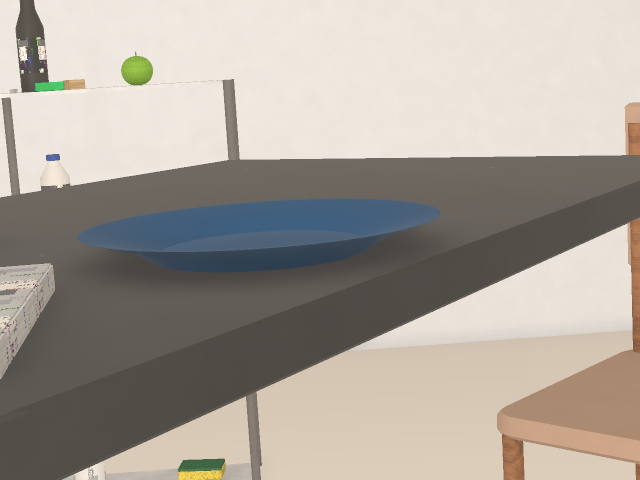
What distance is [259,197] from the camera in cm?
97.1

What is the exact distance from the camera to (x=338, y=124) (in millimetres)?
3692

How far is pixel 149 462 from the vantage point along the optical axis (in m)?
2.820

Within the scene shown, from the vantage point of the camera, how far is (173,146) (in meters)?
3.674

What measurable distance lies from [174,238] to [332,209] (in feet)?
0.350

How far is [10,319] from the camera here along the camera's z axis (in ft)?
1.489

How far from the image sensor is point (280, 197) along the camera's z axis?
0.961 m

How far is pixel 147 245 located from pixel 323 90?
3035 mm

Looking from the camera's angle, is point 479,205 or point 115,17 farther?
point 115,17

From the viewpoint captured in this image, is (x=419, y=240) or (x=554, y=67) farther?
(x=554, y=67)

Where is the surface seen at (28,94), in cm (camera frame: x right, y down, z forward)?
(-60.8, -30.4, 238.6)

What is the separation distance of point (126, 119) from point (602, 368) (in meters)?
2.269

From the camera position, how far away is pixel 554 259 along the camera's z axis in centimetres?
379.6

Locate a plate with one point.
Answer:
(259,233)

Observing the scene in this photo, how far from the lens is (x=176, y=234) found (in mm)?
715

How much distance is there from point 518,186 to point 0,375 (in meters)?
0.593

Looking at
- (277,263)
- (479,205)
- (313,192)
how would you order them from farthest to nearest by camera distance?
(313,192) → (479,205) → (277,263)

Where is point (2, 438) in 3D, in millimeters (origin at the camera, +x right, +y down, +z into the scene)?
(-103, 64, 369)
